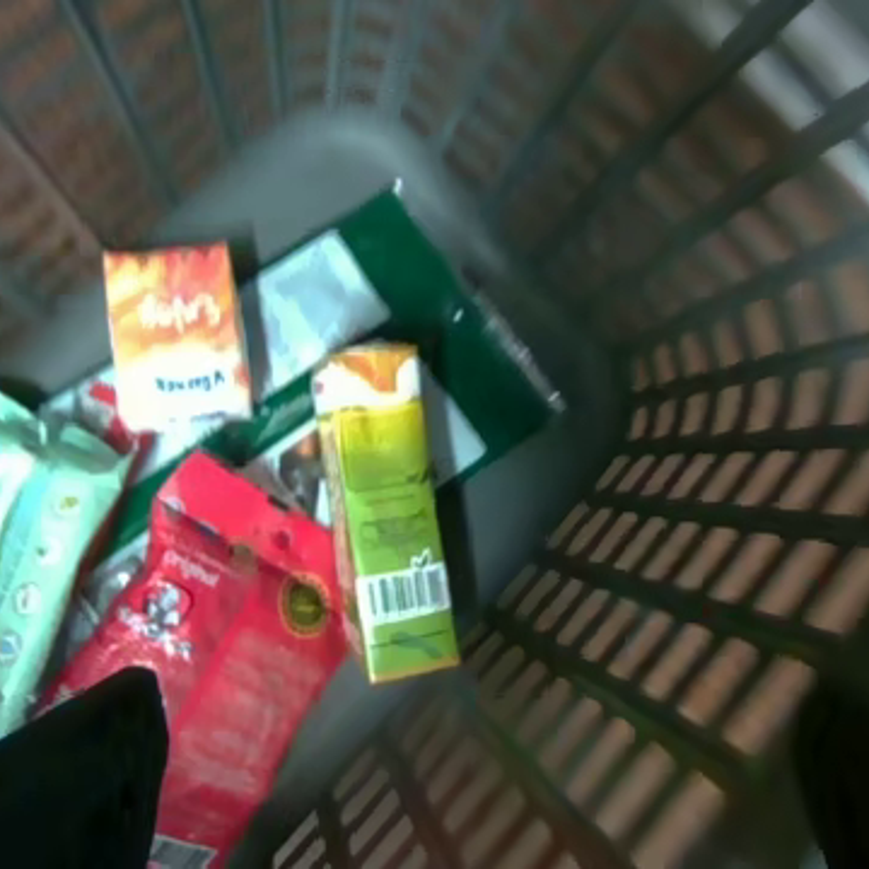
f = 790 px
Out of the tall yellow-green carton at pixel x=365, y=385 and the orange carton at pixel x=172, y=305, which has the greater longest dimension? -> The tall yellow-green carton
More than 3 inches wide: is that true of the tall yellow-green carton at pixel x=365, y=385? -> No
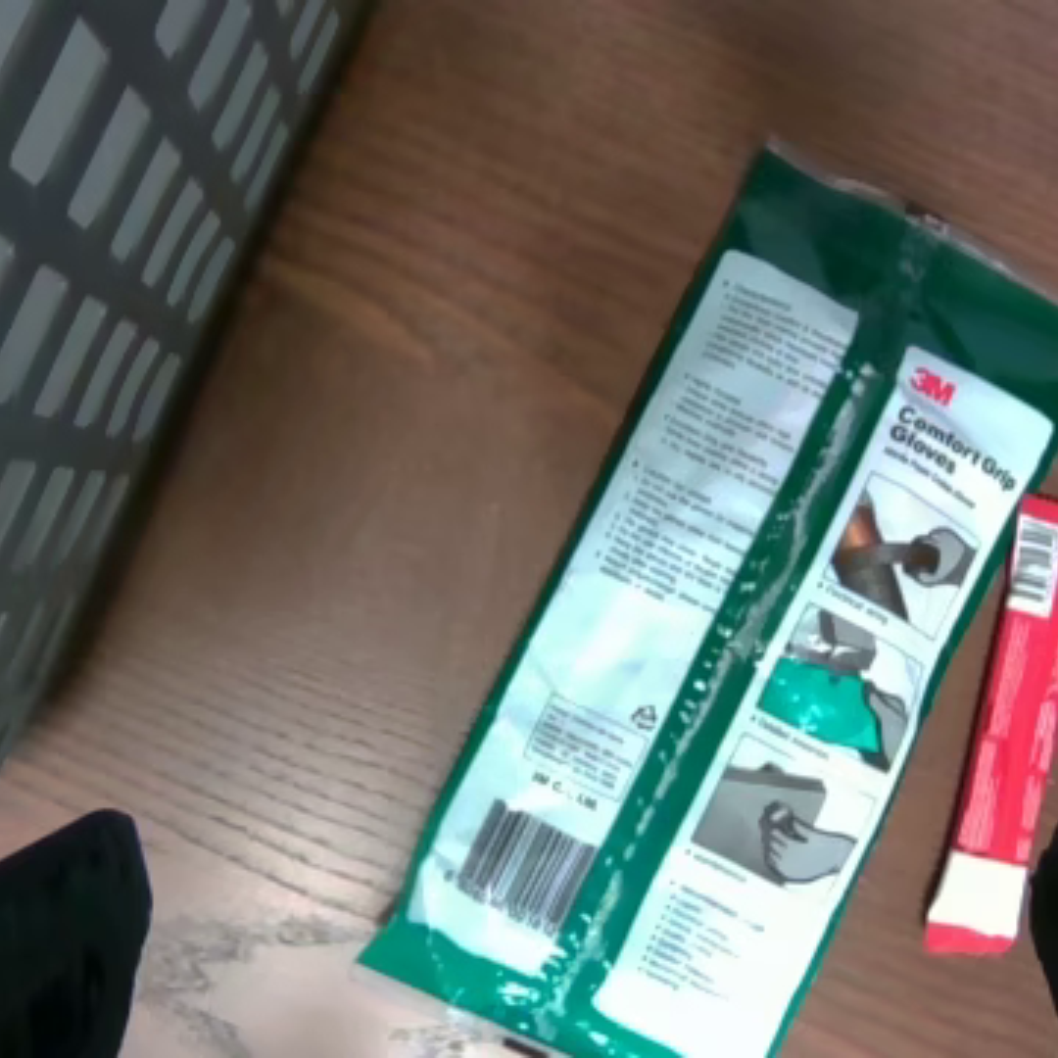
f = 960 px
More than 0.6 inches wide: is that true of the barcode at pixel x=527, y=865? -> Yes
